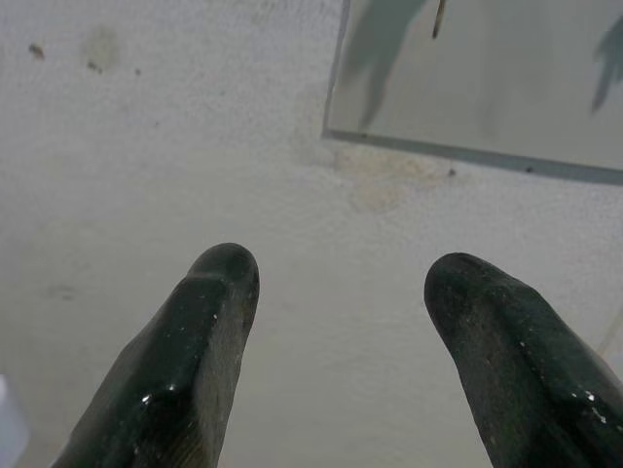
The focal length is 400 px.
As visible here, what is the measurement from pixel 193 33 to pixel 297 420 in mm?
366

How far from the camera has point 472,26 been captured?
0.780 feet

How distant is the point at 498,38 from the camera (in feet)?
0.789

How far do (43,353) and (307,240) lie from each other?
291mm

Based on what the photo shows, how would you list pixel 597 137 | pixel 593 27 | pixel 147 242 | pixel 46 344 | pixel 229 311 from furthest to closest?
1. pixel 46 344
2. pixel 147 242
3. pixel 597 137
4. pixel 593 27
5. pixel 229 311

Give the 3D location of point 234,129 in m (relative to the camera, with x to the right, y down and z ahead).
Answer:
(-0.057, -0.074, 0.276)

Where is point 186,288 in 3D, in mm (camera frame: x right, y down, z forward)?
(-25, 10, 76)

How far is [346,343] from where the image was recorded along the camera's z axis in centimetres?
36.5

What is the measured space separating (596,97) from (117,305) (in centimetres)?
40.3

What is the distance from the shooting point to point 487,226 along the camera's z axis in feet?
1.002

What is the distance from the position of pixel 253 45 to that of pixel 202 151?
0.265 ft

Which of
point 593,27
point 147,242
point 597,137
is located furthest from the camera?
point 147,242

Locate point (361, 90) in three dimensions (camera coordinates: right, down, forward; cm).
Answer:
(3.0, -9.5, 25.9)

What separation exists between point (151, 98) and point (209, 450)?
258 mm

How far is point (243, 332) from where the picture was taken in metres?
0.093

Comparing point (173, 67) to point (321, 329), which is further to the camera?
point (321, 329)

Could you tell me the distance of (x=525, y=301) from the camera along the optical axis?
0.073 meters

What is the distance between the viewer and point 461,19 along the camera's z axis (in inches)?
9.29

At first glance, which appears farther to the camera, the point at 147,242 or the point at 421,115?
the point at 147,242

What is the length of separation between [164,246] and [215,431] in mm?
277

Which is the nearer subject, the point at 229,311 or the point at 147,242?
the point at 229,311

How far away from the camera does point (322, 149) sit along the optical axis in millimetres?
281

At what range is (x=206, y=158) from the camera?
287mm
